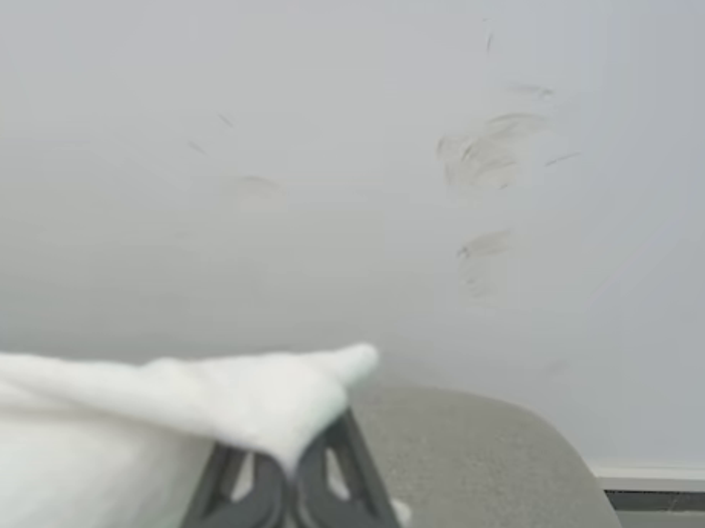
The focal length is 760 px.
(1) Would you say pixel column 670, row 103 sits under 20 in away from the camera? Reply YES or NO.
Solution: NO
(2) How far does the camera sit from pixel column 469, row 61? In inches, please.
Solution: Roughly 23.3 in from the viewpoint.
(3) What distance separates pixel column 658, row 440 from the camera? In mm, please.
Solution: 873 mm.
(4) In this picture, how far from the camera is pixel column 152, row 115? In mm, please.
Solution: Maybe 581 mm.
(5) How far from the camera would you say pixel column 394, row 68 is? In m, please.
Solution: Roughly 0.588 m from the viewpoint.
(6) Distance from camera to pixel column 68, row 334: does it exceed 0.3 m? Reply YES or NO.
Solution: YES
